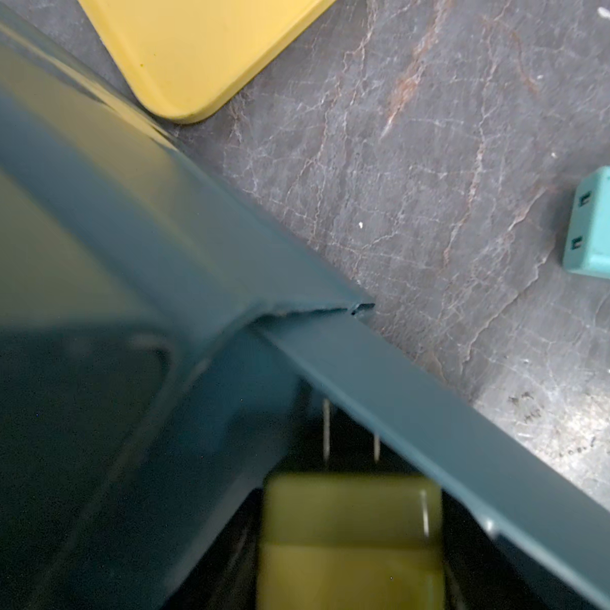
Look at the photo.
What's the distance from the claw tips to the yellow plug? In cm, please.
2.1
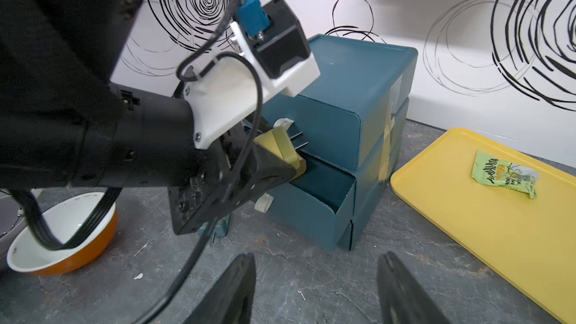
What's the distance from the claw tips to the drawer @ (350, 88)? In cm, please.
20.2
